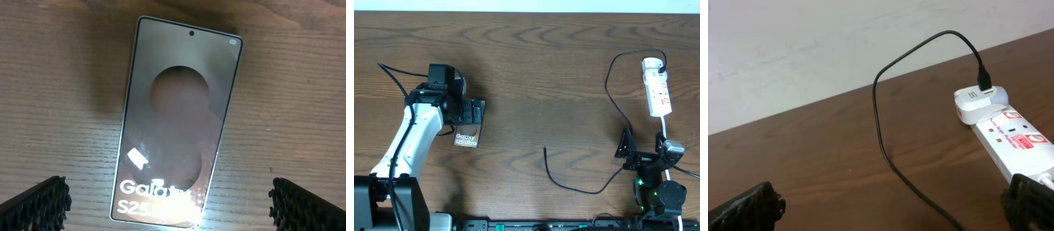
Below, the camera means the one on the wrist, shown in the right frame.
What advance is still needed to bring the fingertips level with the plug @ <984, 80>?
Approx. 243 mm.
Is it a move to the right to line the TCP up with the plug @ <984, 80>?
yep
